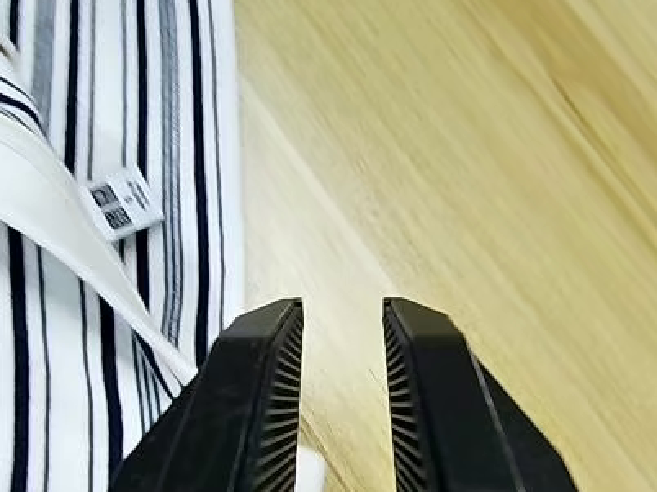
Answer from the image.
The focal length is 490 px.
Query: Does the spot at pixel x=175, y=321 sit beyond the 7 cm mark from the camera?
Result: Yes.
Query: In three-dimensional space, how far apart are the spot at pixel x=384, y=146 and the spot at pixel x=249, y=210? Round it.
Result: 6 cm.
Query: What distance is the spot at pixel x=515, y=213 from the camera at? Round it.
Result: 18 cm.
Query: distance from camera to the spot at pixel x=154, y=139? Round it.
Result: 16 cm.
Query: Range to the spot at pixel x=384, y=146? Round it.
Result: 18 cm.
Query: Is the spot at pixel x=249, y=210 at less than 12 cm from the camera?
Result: No.
